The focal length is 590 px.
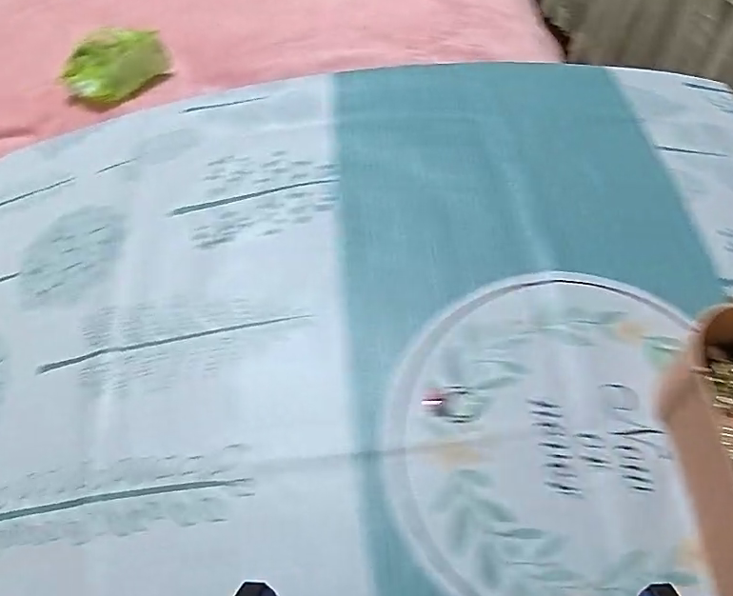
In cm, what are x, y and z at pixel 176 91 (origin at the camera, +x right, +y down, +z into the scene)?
(-23.9, -26.7, 68.1)

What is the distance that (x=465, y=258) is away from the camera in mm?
332

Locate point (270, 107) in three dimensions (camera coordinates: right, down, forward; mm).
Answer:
(-75, -148, 431)

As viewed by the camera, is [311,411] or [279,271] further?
[279,271]

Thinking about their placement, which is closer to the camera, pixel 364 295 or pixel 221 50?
pixel 364 295

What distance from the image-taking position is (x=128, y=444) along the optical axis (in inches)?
10.84

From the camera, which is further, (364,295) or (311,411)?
(364,295)

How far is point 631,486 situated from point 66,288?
347 mm

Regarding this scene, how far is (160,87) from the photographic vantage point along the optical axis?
2.267 ft

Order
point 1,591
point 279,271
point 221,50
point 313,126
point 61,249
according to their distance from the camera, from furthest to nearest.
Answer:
1. point 221,50
2. point 313,126
3. point 61,249
4. point 279,271
5. point 1,591

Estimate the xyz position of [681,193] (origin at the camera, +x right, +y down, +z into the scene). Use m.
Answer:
(0.214, -0.084, 0.367)

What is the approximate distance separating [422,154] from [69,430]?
27.4 cm

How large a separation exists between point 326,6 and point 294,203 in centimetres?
56.8

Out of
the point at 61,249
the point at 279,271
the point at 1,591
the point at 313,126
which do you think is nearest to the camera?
the point at 1,591

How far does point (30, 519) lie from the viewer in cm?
25.4

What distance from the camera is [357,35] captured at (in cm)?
72.7

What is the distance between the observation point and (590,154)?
0.39 m

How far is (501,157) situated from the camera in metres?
0.39

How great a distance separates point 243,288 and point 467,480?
0.16 m

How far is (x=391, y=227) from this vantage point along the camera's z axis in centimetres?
34.8

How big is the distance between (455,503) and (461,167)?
0.731 feet

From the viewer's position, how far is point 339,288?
12.71 inches

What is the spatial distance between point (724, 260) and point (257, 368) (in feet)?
0.97
